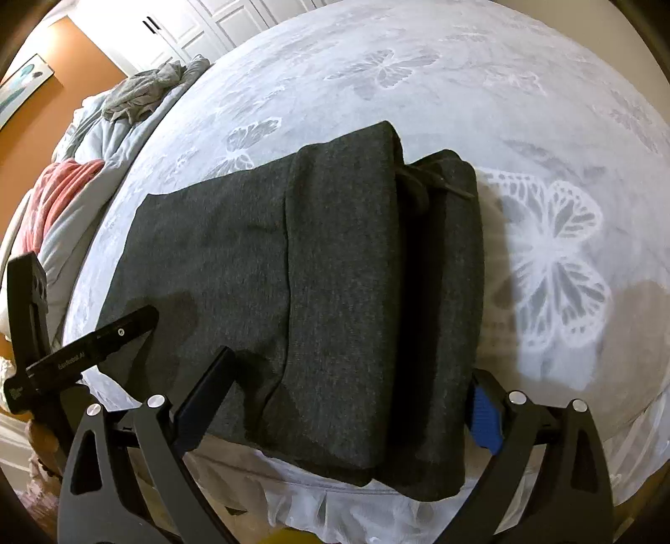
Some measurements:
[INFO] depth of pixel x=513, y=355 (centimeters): 8
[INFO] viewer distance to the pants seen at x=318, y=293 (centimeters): 10
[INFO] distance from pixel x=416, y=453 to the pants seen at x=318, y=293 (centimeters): 7
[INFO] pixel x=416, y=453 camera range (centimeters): 7
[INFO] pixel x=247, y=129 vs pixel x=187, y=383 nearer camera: pixel x=187, y=383
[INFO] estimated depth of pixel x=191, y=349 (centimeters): 14
